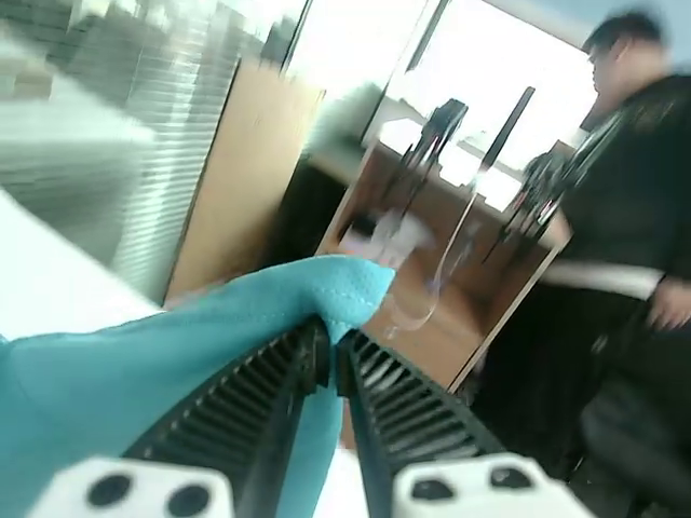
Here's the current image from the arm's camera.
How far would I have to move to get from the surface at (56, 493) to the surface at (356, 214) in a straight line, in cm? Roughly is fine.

About 167 cm, straight-line.

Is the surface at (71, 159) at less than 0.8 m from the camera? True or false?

False

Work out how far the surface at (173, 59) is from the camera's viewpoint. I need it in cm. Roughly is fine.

Looks like 116 cm.

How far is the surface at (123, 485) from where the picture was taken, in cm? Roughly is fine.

Maybe 7 cm.

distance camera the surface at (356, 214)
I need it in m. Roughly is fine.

It's 1.73 m away.

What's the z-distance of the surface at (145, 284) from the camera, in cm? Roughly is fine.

I'd estimate 156 cm.

